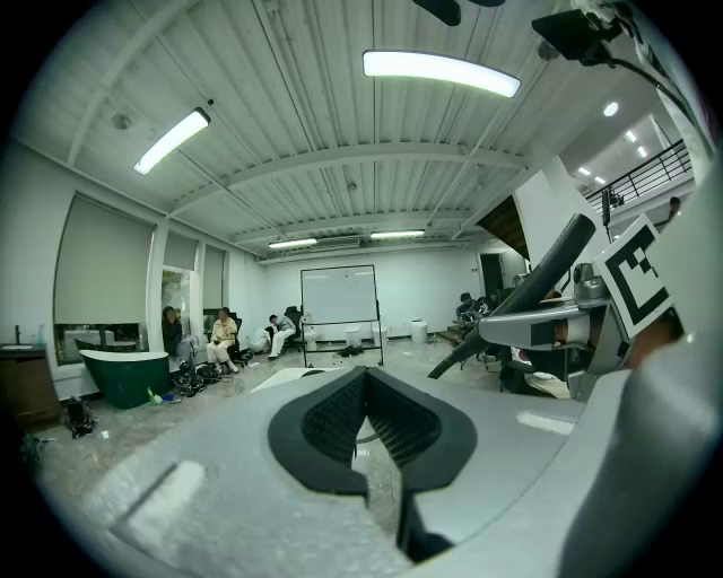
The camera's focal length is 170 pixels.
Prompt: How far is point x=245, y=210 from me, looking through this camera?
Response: Roughly 97.8 in from the viewpoint.

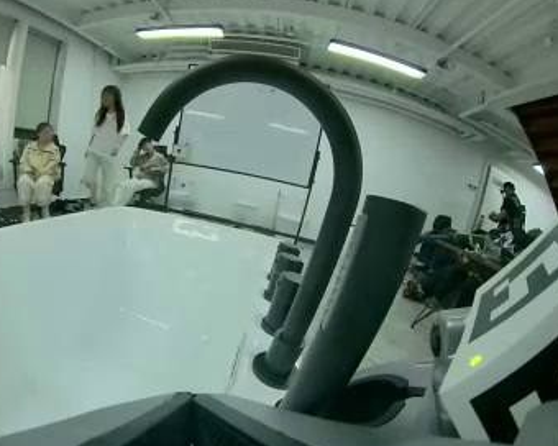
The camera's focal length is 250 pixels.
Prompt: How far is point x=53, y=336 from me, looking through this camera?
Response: Roughly 18.4 in from the viewpoint.

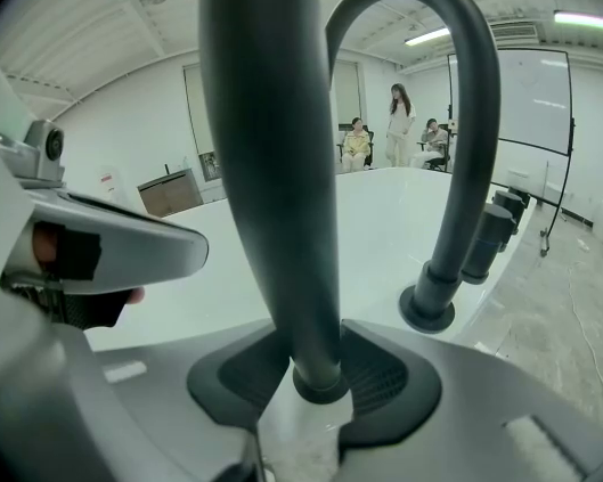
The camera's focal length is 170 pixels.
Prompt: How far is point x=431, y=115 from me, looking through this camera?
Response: Roughly 101.1 in from the viewpoint.

